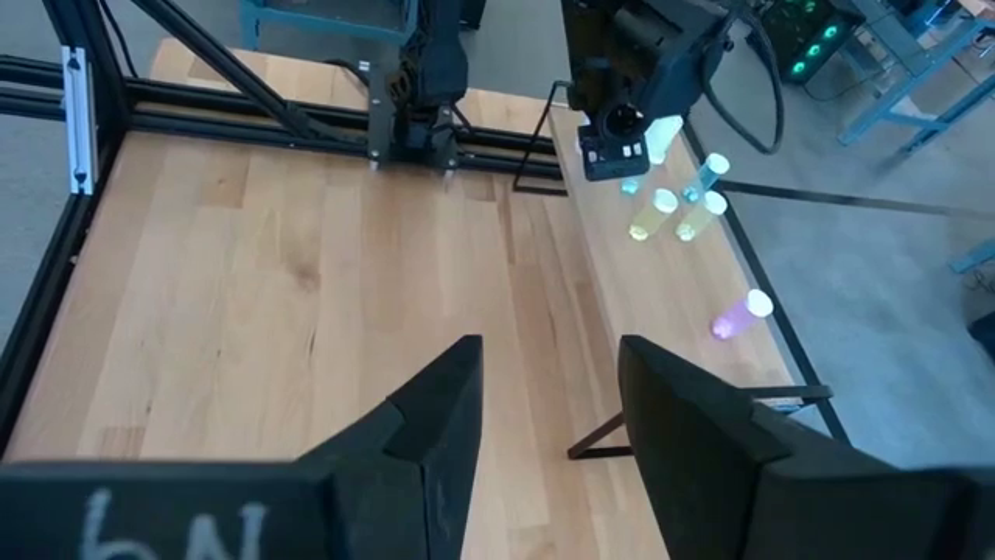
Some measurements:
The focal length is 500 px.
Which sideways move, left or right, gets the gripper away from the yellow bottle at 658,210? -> left
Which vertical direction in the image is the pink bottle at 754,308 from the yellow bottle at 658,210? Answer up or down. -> down
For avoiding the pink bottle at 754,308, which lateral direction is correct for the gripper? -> left
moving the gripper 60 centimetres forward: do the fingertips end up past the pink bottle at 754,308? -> yep
